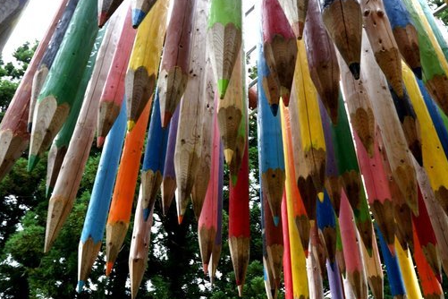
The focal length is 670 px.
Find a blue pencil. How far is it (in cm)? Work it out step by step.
Position in the image: (100, 199)
Edge pixels: (79, 290), (123, 102)
Apparent size = sqrt((123 - 79)^2 + (290 - 102)^2) = 193 px
True size: about 109.6 cm
Depth = focal length * true size / apparent size = 670 * 109.6 / 193 = 380.5 cm
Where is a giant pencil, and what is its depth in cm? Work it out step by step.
Position in the image: (78, 145)
Edge pixels: (46, 251), (115, 21)
Apparent size = sqrt((115 - 46)^2 + (251 - 21)^2) = 240 px
True size: about 123.9 cm
Depth = focal length * true size / apparent size = 670 * 123.9 / 240 = 345.9 cm
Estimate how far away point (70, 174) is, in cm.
341.8
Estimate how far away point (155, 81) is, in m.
2.983
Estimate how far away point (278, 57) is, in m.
2.829
